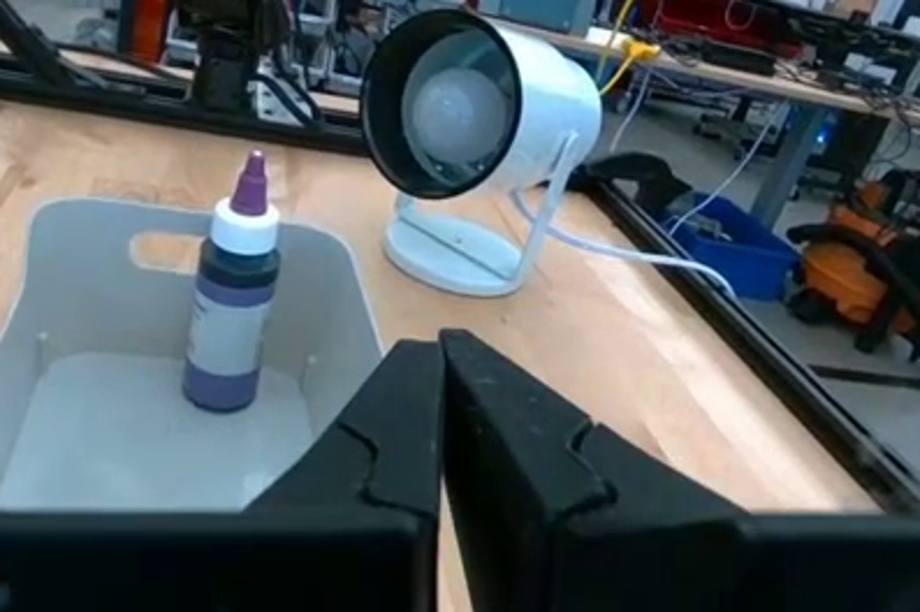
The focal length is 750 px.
Suppose the bottle near (239, 246) and the lamp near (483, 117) switched positions. On which side of the bottle near (239, 246) would the lamp then be, left or right? -> Left
Reading the scene right to left like a line of text, which comes first, the bottle near (239, 246) or the lamp? -> The lamp
If detections are sorted by top-left-origin y in descending order, which comes first, the lamp or the bottle near (239, 246)? -> The bottle
A robot reported the bottle near (239, 246) as the less distant object compared with the lamp. Was that report accurate? -> Yes
For a time-of-flight sensor at the lens, would the bottle near (239, 246) or the lamp return its echo later? Answer the bottle near (239, 246) or the lamp. -> The lamp
